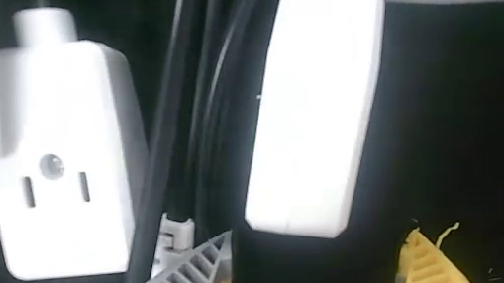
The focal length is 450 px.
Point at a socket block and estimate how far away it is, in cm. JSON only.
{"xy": [62, 168], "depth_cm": 9.4}
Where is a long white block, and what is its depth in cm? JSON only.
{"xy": [316, 100], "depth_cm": 8.2}
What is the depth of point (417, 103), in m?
0.114
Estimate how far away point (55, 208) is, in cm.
9.5
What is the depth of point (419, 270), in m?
0.107
